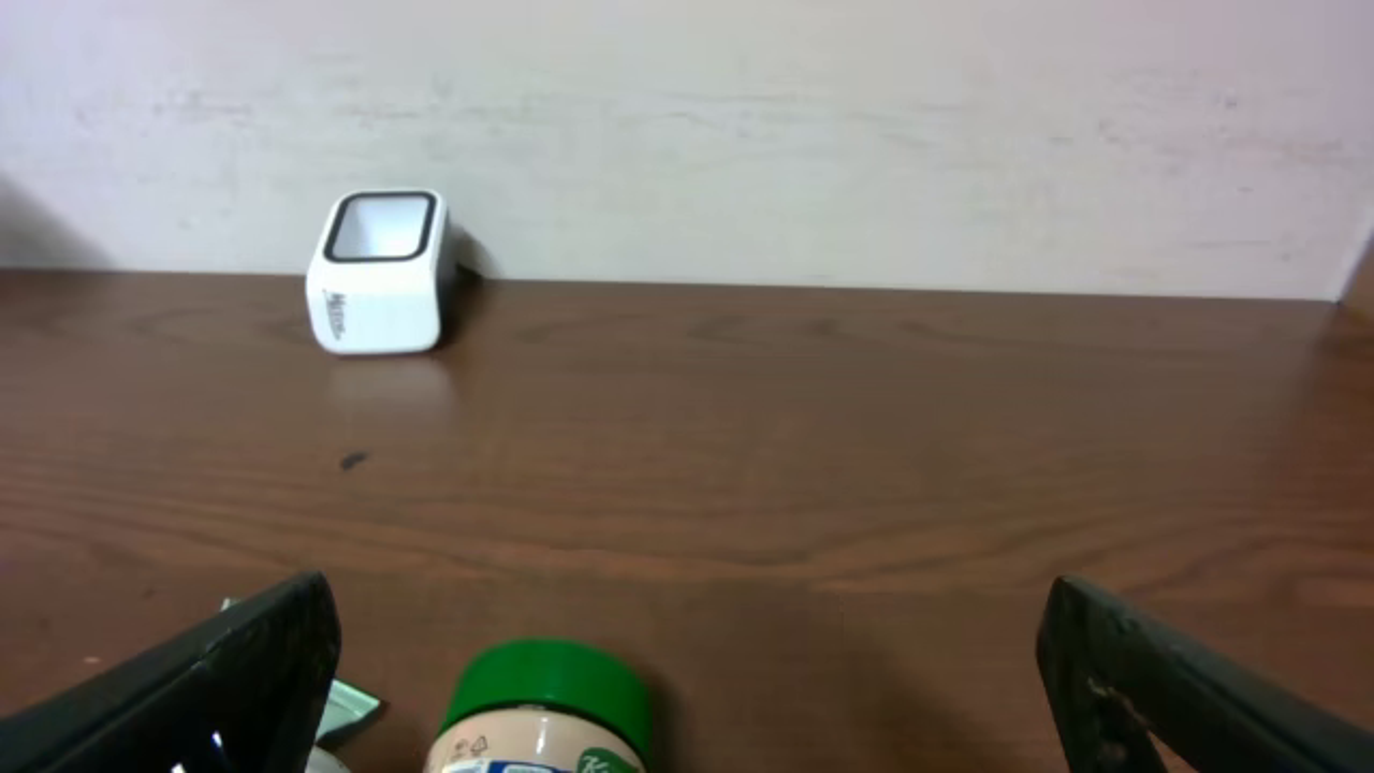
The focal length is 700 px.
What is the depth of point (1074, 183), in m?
0.570
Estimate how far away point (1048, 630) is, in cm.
9.3
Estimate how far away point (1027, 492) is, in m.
0.383
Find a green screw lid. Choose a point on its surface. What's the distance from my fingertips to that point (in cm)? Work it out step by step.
Where the fingertips would meet: pixel (679, 639), depth ≈ 9.5 cm
Green screw lid: pixel (550, 673), depth ≈ 20.5 cm
Forward = object depth - fingertip depth = 20.5 - 9.5 = 11.0 cm
Right of the fingertips ≈ -3.8 cm
Down from the fingertips ≈ 5.1 cm
Total distance = √(forward² + right² + down²) = √(11.0² + (-3.8)² + 5.1²) = 12.7 cm
